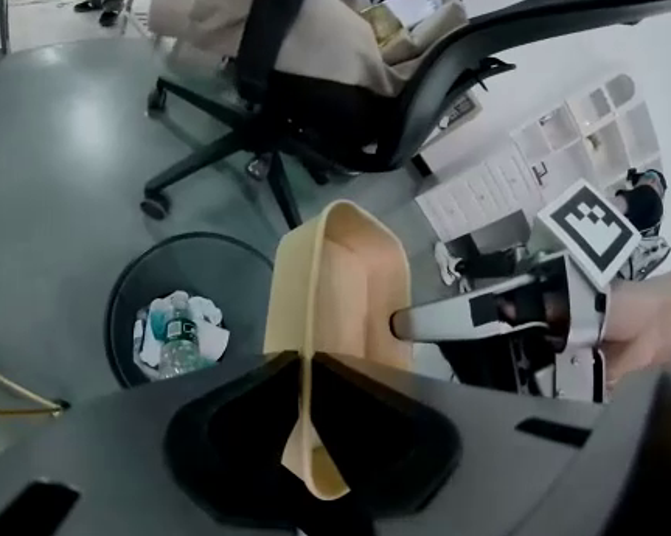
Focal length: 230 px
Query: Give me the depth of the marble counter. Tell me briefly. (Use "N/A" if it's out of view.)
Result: N/A
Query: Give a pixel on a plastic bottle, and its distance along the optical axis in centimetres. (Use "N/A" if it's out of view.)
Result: <174, 344>, 30.1 cm
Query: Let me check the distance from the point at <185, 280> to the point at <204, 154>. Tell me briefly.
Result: I get 28.5 cm.
